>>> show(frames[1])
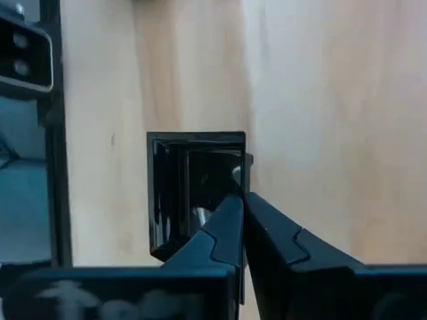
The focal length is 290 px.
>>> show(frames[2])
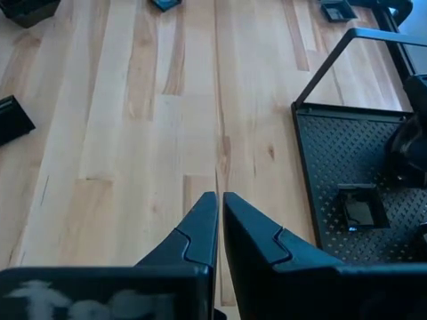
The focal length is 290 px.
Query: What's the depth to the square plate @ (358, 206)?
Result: roughly 40.7cm
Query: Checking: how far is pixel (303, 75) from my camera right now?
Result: roughly 50.6cm
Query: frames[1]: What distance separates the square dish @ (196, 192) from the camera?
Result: roughly 14.5cm
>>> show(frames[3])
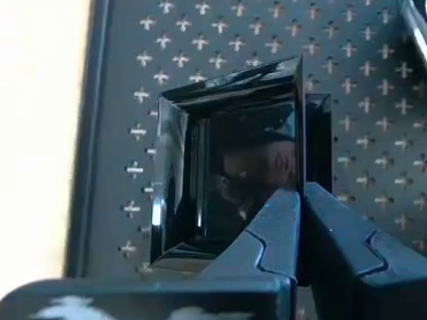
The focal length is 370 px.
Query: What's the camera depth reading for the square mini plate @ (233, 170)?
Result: roughly 13.4cm
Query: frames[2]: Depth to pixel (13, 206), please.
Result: roughly 31.9cm
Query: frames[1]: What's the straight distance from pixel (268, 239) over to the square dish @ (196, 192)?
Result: roughly 7.6cm
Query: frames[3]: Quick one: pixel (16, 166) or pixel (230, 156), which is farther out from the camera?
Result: pixel (16, 166)
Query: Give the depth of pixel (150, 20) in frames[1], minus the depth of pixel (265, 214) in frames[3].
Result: 10.6cm
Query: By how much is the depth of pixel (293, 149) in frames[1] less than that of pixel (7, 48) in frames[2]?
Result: 25.5cm
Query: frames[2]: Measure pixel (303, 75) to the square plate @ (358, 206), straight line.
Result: roughly 23.7cm
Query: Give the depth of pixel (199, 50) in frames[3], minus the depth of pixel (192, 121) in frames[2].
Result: -25.7cm
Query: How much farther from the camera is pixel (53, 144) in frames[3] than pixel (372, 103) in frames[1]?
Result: 3.0cm
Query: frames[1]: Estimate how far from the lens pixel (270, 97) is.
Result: roughly 15.8cm
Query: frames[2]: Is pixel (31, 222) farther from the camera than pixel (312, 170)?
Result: no
